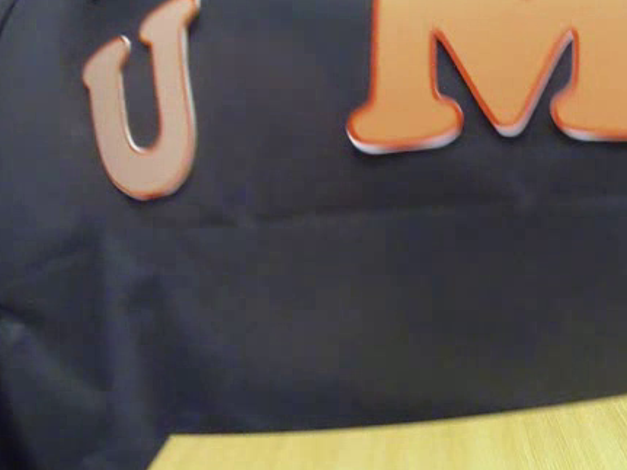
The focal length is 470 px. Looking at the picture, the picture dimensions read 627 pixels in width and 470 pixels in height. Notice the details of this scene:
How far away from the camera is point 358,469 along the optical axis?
1.612ft

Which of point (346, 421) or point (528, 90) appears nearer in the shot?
point (528, 90)

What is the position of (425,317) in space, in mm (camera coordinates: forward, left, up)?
(533, -132, -112)

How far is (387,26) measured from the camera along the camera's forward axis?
465 mm

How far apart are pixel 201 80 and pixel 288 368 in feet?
1.383

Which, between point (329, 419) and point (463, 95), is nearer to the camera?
point (463, 95)

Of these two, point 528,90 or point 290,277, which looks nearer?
point 528,90

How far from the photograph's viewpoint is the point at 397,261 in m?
0.526

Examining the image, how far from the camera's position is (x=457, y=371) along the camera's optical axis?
538 millimetres

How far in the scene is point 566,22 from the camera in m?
0.404

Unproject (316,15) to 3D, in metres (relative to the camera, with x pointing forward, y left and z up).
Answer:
(0.486, 0.030, 0.278)

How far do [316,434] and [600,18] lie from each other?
683 millimetres

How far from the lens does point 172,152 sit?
1.917ft

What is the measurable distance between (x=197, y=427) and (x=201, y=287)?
0.834 feet

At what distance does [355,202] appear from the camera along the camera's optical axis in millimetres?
524

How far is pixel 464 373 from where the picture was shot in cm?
53.6

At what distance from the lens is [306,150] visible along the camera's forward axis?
0.528 meters

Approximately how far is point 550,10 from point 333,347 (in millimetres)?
508

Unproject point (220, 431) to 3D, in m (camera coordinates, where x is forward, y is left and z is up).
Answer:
(0.657, 0.170, -0.314)

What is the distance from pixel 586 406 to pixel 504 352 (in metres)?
0.143

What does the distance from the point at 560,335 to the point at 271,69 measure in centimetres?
50.4
